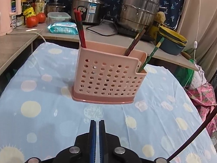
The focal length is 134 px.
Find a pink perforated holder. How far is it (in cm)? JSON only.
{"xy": [108, 80], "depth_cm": 32.6}
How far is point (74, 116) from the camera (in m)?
0.314
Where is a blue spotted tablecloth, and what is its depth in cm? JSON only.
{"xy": [32, 122], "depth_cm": 27.2}
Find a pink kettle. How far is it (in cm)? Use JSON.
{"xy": [4, 11], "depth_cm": 43.7}
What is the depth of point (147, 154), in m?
0.271
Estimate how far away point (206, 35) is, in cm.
94.6
